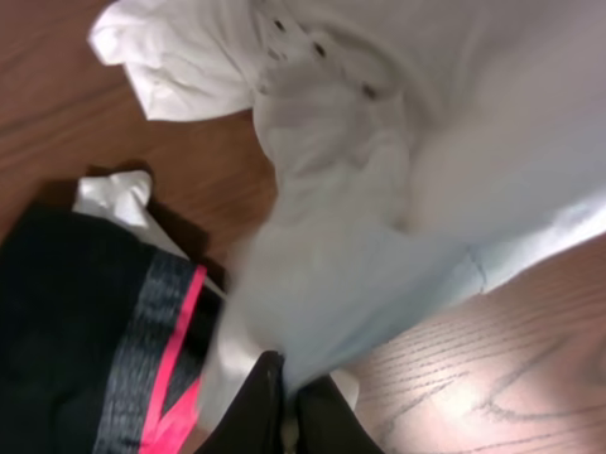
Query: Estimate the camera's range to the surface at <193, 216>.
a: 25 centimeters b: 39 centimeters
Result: b
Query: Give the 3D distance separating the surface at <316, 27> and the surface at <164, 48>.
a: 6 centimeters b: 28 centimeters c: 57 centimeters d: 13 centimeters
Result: d
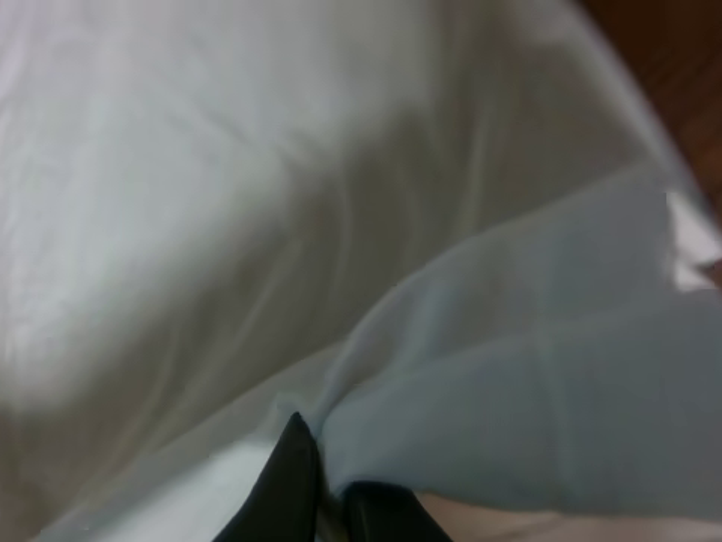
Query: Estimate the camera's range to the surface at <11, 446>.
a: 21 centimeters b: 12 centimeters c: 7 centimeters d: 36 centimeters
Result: d
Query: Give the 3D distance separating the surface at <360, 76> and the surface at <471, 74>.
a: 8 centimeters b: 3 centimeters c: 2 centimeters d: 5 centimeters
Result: d
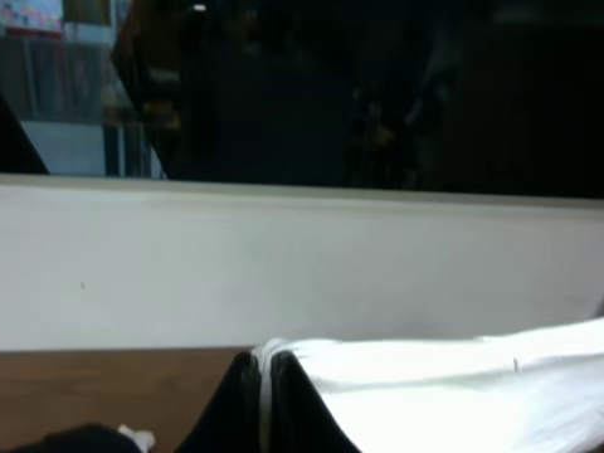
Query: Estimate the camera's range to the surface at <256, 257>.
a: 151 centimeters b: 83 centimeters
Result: b
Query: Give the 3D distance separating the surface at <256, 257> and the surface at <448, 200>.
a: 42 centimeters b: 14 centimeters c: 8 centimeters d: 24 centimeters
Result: a
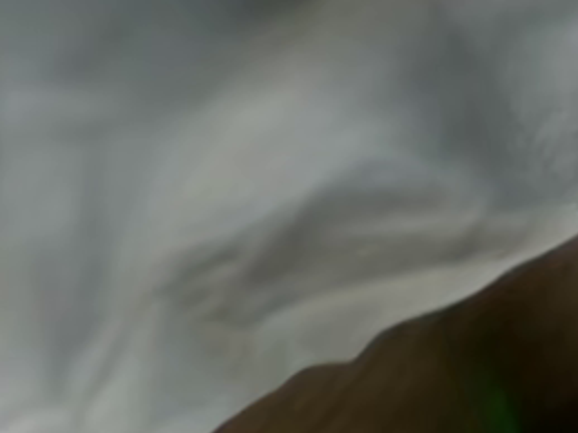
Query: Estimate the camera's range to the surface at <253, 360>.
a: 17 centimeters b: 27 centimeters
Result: a
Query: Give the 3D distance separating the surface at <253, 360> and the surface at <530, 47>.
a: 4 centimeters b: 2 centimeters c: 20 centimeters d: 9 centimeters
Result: d
